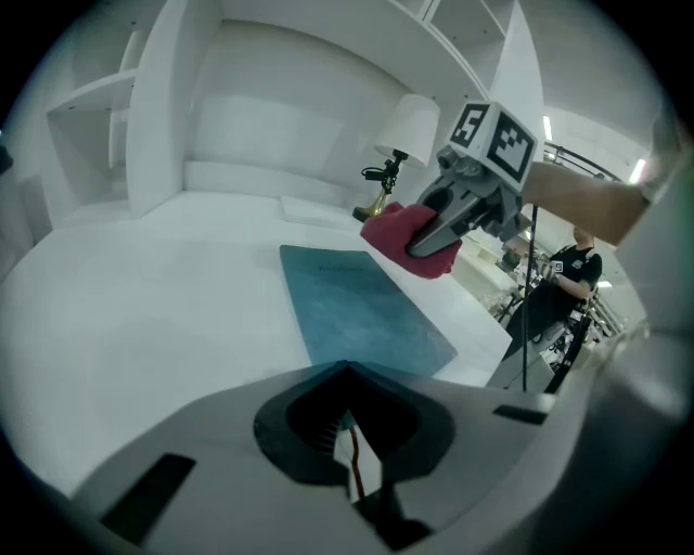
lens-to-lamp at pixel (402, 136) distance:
31.8 cm.
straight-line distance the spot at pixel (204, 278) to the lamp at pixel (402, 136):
49.7 cm.
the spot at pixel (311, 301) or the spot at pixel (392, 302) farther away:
The spot at pixel (392, 302).
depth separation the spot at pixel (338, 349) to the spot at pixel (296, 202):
30.1 cm.
